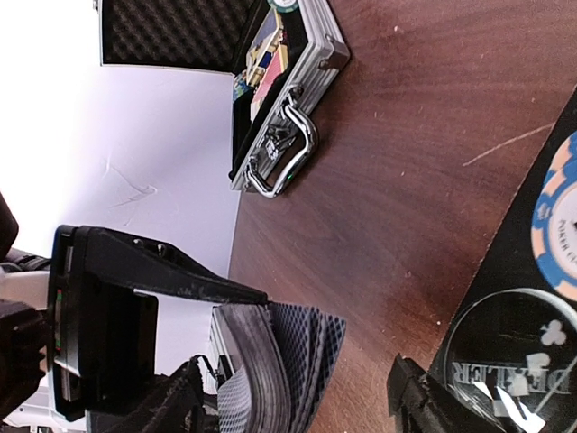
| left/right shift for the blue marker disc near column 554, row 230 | right 73 mm |
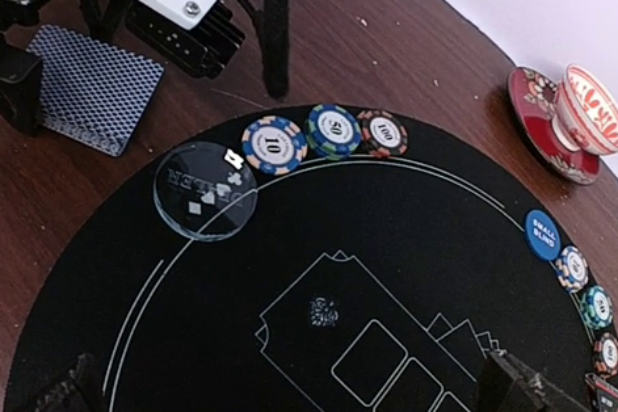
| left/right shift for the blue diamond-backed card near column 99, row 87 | left 117 mm |
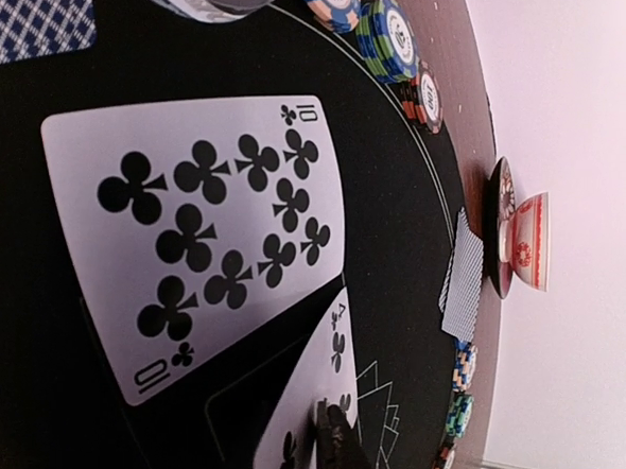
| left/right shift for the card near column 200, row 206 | left 22 mm |
